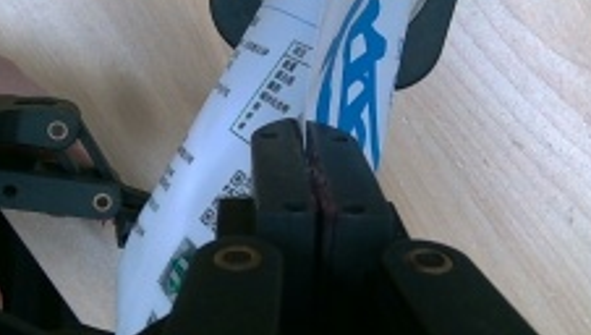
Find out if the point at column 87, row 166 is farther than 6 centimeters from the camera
yes
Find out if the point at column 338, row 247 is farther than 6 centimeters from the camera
yes
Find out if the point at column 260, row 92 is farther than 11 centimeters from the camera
yes
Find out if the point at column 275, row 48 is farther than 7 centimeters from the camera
yes
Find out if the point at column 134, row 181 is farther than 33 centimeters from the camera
no
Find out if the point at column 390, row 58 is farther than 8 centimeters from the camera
yes
